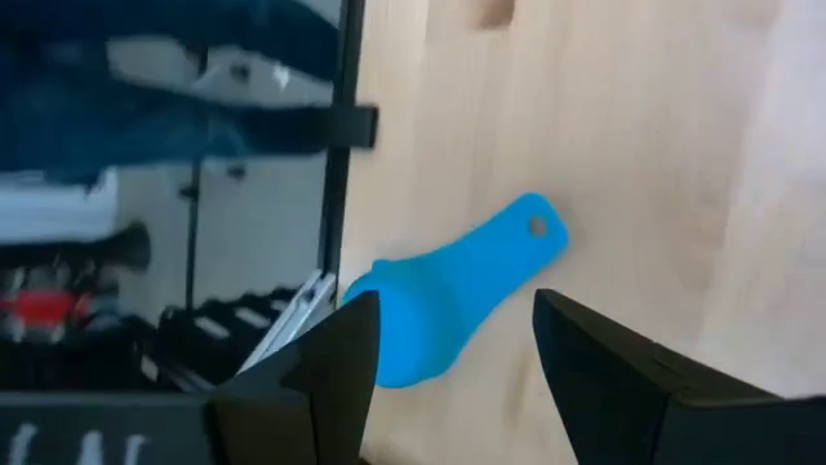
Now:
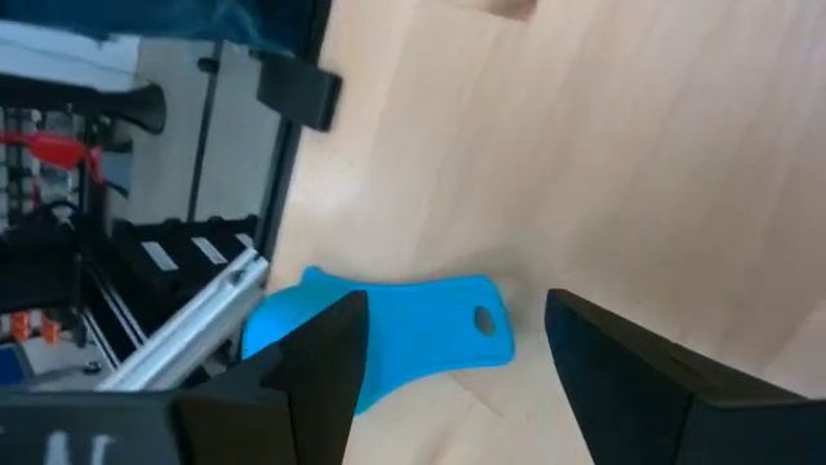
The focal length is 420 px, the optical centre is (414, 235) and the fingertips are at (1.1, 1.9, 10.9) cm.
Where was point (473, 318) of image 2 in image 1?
[528, 228]
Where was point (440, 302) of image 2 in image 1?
[502, 229]
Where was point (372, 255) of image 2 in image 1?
[430, 227]
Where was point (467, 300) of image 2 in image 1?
[521, 217]
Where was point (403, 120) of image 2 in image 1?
[435, 120]
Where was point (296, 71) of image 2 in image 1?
[339, 112]
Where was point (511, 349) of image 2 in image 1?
[566, 237]
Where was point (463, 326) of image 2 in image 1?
[522, 238]
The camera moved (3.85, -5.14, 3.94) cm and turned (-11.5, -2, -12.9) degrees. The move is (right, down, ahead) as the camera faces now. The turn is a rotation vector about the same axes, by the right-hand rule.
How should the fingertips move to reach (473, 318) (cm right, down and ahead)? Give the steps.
In image 1: (528, 228)
Lens distortion: small
With the camera's turn undone = (528, 228) rotated by (11.5, 2, 12.9) degrees = (554, 171)
Disparity in y = 171 - 318 = -147 px
Pixels from centre = 171 - 235 = -64 px
Depth = (focal length * move down - pixels from centre * move ahead) / disparity = (420 * (-5.14) - (-64) * 3.94) / (-147) = (-2158.8 - (-252.16)) / (-147) = -1906.64 / (-147) = 13.0 cm
Right of the camera = (x - centre x) * depth / focal length = (473 - 414) * 13.0 / 420 = 1.8 cm
Down from the camera = (y - centre y) * depth / focal length = (318 - 235) * 13.0 / 420 = 2.6 cm
Offset = (right, down, depth) - fingertips = (1.8, 2.6, 13.0) - (1.1, 1.9, 10.9) = (0.7, 0.7, 2.1) cm
Between the fingers? no
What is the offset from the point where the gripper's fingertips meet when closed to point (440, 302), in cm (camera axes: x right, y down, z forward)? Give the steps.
In image 1: (502, 229)
Lens distortion: small
With the camera's turn undone = (502, 229) rotated by (11.5, 2, 12.9) degrees = (528, 166)
Disparity in y = 166 - 302 = -136 px
Pixels from centre = 166 - 235 = -69 px
Depth = (focal length * move down - pixels from centre * move ahead) / disparity = (420 * (-5.14) - (-69) * 3.94) / (-136) = (-2158.8 - (-271.86)) / (-136) = -1886.94 / (-136) = 13.9 cm
Right of the camera = (x - centre x) * depth / focal length = (440 - 414) * 13.9 / 420 = 0.9 cm
Down from the camera = (y - centre y) * depth / focal length = (302 - 235) * 13.9 / 420 = 2.2 cm
Offset = (right, down, depth) - fingertips = (0.9, 2.2, 13.9) - (1.1, 1.9, 10.9) = (-0.2, 0.3, 3.0) cm
Between the fingers? no
